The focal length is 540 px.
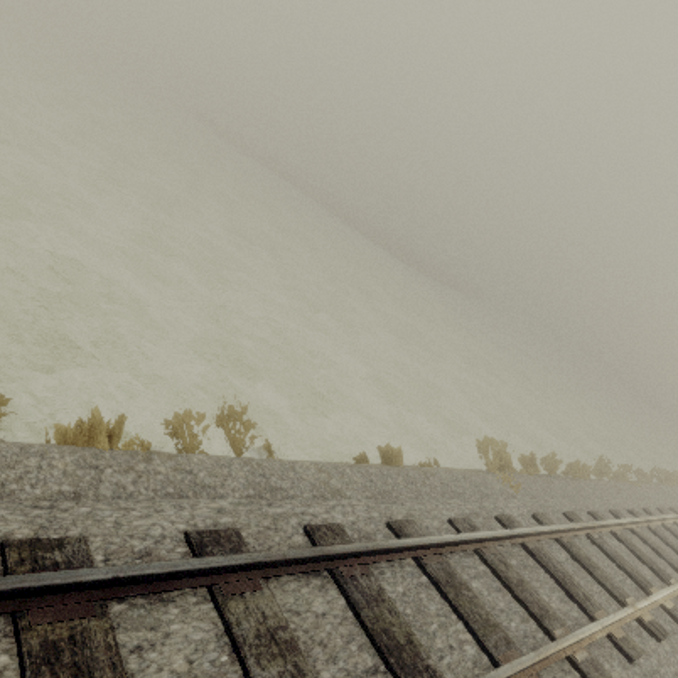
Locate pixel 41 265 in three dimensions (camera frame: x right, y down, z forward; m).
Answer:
(-5.85, -1.45, 10.63)

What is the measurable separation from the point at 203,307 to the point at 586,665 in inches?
405

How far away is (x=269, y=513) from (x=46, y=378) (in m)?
4.18

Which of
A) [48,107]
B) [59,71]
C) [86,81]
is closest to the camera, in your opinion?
[48,107]

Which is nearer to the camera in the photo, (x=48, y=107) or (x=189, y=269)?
(x=189, y=269)

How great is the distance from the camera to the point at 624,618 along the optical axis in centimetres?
794

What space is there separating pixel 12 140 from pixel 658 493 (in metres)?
24.2

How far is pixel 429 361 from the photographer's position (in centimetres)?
2062

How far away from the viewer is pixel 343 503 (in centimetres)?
673

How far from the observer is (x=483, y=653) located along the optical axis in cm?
558

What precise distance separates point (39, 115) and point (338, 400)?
18042 mm

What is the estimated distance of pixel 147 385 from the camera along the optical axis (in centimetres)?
890

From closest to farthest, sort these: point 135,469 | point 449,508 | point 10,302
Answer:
point 135,469
point 449,508
point 10,302

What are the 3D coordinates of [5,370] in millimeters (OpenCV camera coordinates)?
(-4527, 420, 7378)

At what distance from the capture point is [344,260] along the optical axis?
104ft

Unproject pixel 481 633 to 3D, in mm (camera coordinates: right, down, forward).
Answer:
(1509, 3108, 5748)

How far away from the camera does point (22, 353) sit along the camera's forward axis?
790 centimetres

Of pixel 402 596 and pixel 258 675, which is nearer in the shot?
pixel 258 675

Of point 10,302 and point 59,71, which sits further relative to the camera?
point 59,71

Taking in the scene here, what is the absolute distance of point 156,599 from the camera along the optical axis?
401 centimetres

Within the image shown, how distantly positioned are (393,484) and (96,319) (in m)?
6.13

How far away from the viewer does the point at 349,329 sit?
726 inches

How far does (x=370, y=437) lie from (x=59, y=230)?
863 centimetres
